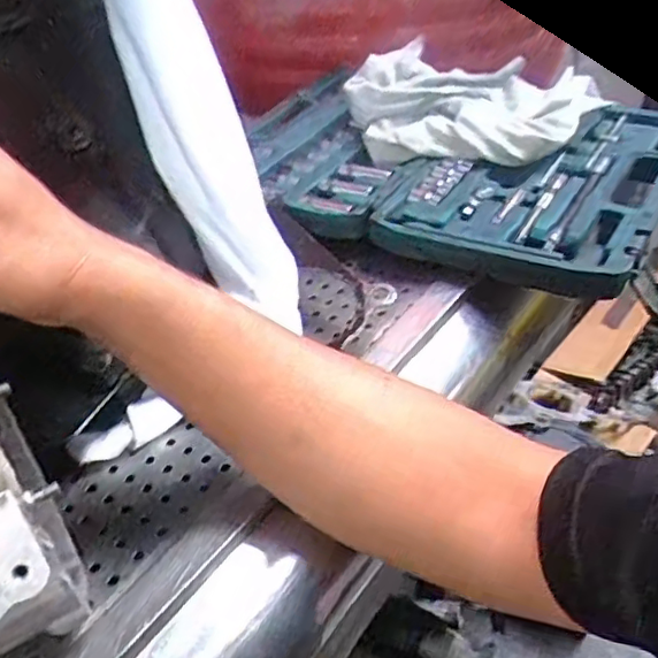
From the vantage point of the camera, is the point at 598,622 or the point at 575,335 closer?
the point at 598,622

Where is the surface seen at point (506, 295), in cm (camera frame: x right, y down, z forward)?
(13.0, -2.5, 50.2)

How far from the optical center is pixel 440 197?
54.7 centimetres

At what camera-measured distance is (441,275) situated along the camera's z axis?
50.1 centimetres

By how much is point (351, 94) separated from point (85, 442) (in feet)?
1.302

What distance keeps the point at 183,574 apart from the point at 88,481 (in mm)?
102

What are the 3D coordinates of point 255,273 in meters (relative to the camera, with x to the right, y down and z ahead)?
(-0.046, -0.035, 0.434)

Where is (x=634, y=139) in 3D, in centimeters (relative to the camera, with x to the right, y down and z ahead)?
(25.8, -16.0, 57.9)

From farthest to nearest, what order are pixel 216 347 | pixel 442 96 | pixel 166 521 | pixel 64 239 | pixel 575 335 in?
1. pixel 575 335
2. pixel 442 96
3. pixel 166 521
4. pixel 216 347
5. pixel 64 239

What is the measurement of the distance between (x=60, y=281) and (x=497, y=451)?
0.730 ft

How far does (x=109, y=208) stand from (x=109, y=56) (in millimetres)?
92

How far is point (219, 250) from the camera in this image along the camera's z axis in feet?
1.351

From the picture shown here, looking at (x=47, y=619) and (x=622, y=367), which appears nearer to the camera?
(x=47, y=619)

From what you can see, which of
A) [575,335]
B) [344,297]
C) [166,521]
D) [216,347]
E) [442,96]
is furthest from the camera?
[575,335]

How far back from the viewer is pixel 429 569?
34.6 cm

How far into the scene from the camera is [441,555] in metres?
0.343

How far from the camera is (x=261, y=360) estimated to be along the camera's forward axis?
317 mm

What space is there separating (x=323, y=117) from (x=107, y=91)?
353 millimetres

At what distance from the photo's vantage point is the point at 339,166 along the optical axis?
0.598 meters

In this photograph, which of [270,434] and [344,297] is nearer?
[270,434]

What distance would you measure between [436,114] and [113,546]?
0.415 metres

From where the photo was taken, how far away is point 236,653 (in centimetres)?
32.5

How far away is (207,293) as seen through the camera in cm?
31.5
